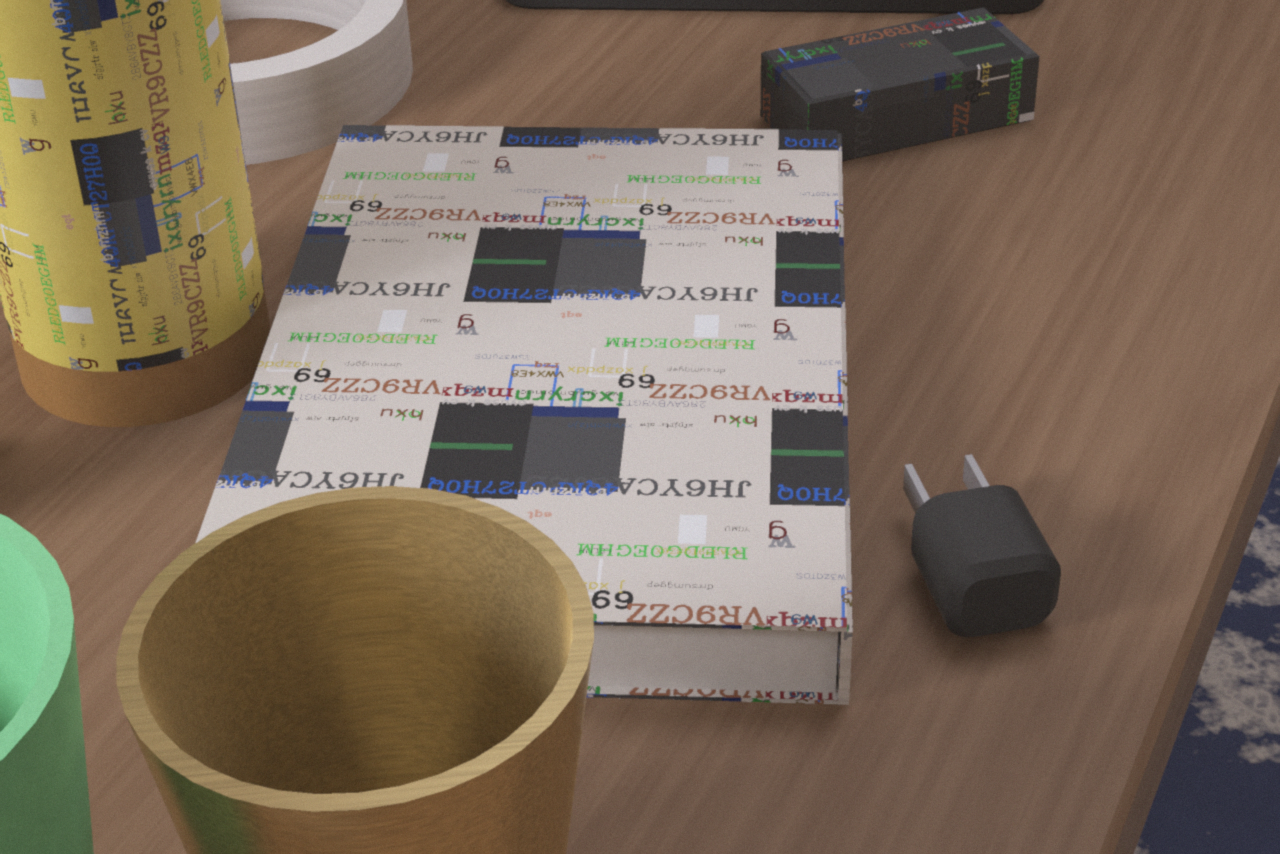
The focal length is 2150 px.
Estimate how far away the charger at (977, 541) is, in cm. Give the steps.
Real size ≈ 2.3 cm
Edge pixels: (920, 570), (1030, 515)
Apparent size = √((1030 − 920)² + (570 − 515)²) = 123 px
Distance = focal length × real size / apparent size = 2150 × 2.3 / 123 = 40.2 cm
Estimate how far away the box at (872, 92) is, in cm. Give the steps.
Real size ≈ 7.4 cm
Edge pixels: (760, 115), (1039, 59)
Apparent size = √((1039 − 760)² + (115 − 59)²) = 285 px
Distance = focal length × real size / apparent size = 2150 × 7.4 / 285 = 55.8 cm
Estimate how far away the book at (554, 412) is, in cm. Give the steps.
Real size ≈ 12.4 cm
Edge pixels: (243, 407), (847, 417)
Apparent size = √((847 − 243)² + (417 − 407)²) = 604 px
Distance = focal length × real size / apparent size = 2150 × 12.4 / 604 = 44.1 cm
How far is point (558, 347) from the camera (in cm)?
45.7
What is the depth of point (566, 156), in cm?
52.2
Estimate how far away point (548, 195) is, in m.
0.507
